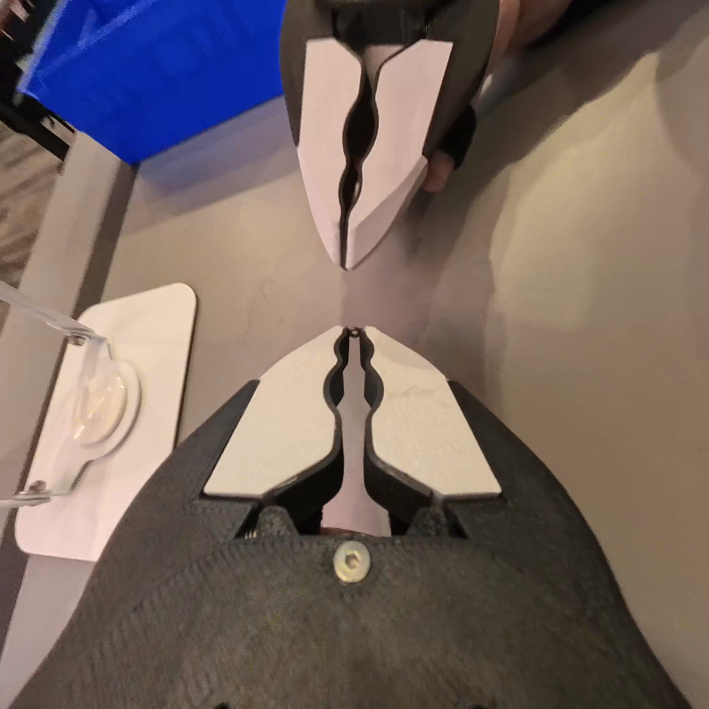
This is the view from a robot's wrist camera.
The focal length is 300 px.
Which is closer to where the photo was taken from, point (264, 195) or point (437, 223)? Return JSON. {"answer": "point (437, 223)"}
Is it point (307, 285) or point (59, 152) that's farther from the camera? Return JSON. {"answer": "point (59, 152)"}
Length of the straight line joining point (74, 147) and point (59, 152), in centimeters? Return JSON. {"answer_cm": 195.9}
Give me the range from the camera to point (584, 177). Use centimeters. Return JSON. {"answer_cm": 18.3}
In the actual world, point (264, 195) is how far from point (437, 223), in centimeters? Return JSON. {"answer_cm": 17.2}
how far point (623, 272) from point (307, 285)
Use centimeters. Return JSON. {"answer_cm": 19.5}
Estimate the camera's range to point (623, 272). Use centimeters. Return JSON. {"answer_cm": 16.0}
